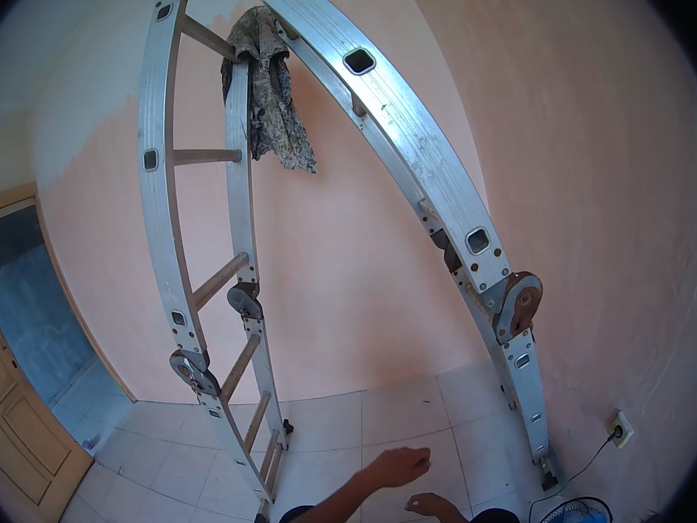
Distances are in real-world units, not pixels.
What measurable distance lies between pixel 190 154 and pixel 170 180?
80 millimetres

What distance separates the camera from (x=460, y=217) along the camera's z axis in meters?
0.316

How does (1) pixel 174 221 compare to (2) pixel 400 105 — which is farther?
(1) pixel 174 221

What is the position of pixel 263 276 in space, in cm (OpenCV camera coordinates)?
(-33.8, 5.8, 103.4)

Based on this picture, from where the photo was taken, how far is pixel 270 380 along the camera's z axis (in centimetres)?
83.6

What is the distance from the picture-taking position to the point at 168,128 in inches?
11.36

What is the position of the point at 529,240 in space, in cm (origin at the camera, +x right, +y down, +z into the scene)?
(57.9, -6.9, 71.2)

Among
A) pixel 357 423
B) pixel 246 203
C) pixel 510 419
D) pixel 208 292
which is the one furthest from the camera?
pixel 357 423

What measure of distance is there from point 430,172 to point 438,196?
31mm

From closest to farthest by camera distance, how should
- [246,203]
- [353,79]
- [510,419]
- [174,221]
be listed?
1. [353,79]
2. [174,221]
3. [246,203]
4. [510,419]

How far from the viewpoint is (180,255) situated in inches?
14.09

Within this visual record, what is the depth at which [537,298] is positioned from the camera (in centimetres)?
35.0

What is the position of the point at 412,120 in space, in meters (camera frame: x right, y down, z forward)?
(0.076, -0.165, 0.277)

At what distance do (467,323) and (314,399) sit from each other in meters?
0.868

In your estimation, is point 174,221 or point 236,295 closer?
point 174,221

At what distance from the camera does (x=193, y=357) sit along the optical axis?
1.375 feet

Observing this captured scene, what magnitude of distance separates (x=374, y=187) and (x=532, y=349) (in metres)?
0.744

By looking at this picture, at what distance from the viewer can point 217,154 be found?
0.463 meters

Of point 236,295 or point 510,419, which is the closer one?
point 236,295

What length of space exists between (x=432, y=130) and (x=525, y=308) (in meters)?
0.303

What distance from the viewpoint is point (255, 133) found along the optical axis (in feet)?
1.942

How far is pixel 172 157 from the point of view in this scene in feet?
1.028

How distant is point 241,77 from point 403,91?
1.556ft
